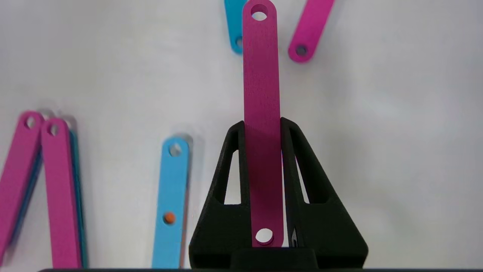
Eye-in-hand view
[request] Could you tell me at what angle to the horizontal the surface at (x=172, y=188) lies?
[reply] About 2°
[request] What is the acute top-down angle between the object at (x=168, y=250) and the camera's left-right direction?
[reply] About 86°
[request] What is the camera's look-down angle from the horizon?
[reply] About 84°
